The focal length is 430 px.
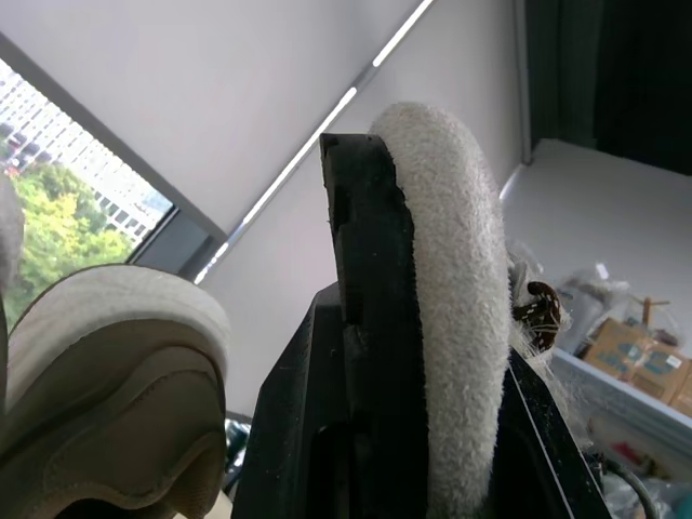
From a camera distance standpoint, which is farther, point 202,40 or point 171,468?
point 202,40

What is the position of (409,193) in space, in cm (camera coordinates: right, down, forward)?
(0.9, -1.0, 6.2)

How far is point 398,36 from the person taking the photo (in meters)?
1.14

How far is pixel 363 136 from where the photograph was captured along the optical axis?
0.07 metres

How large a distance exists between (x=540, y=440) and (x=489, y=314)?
0.80 inches

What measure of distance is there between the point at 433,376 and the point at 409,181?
2.8 cm

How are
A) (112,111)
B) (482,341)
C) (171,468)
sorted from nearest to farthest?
(482,341) < (171,468) < (112,111)

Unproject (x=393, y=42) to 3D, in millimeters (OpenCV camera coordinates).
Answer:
(117, -583, 1136)

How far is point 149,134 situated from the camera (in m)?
0.81

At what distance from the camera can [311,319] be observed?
77mm

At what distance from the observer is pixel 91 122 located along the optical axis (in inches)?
29.32

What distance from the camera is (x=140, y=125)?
792 mm

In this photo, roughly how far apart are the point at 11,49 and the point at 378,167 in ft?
2.65

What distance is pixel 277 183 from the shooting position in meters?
1.06

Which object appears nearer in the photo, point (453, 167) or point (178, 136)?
point (453, 167)

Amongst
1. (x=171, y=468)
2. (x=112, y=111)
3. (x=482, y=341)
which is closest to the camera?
(x=482, y=341)

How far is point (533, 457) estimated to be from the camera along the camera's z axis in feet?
0.19

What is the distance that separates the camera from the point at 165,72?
78.6 centimetres

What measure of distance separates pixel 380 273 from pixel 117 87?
2.806 ft

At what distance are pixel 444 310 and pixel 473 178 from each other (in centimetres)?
1.9

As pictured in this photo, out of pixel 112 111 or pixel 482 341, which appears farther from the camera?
pixel 112 111

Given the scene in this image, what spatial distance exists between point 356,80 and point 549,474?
3.799 ft

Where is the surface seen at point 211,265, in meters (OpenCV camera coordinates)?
(-0.332, 0.014, 1.023)
